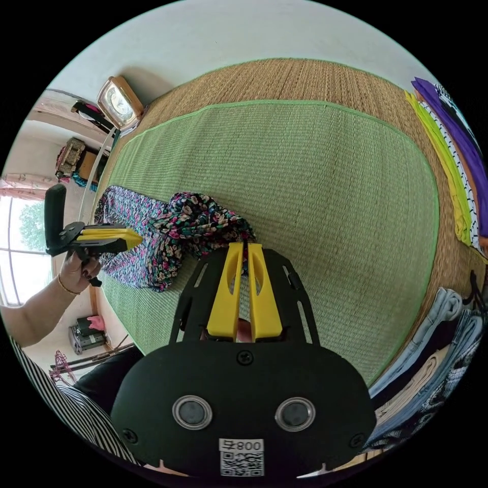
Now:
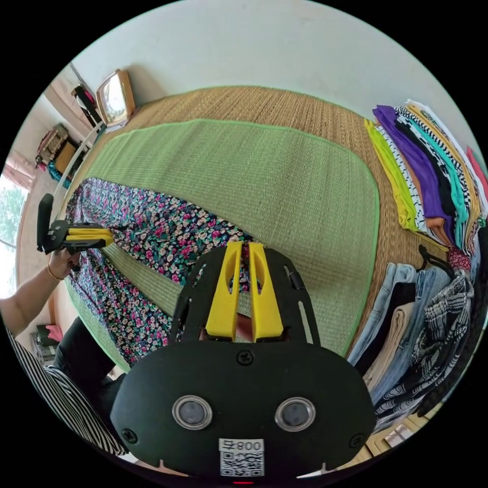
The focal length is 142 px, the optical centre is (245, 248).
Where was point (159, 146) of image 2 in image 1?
[172, 144]
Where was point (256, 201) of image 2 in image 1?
[293, 209]
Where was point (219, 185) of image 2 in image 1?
[245, 188]
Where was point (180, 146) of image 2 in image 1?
[194, 142]
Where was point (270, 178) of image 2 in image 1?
[310, 175]
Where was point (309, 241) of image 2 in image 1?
[361, 264]
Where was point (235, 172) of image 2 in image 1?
[263, 169]
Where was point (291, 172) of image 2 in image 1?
[336, 163]
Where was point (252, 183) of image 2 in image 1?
[287, 182]
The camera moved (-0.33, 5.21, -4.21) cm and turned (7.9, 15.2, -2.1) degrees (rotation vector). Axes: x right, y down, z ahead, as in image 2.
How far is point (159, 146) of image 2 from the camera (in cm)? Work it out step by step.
In image 1: (172, 144)
Lens distortion: too large to triangulate
Depth ~ 27.9 cm
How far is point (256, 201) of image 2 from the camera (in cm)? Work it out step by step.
In image 1: (293, 209)
Lens distortion: small
With the camera's turn undone = (293, 209) rotated by (-7.9, -15.2, 2.1) degrees = (254, 232)
Shift in y = 232 - 201 = 31 px
Pixels from centre = 232 - 248 = -16 px
Depth = (focal length * move down - pixels from centre * move ahead) / shift = (142 * 5.21 - (-16) * (-4.21)) / 31 = (739.82 - 67.36) / 31 = 672.46 / 31 = 21.7 cm
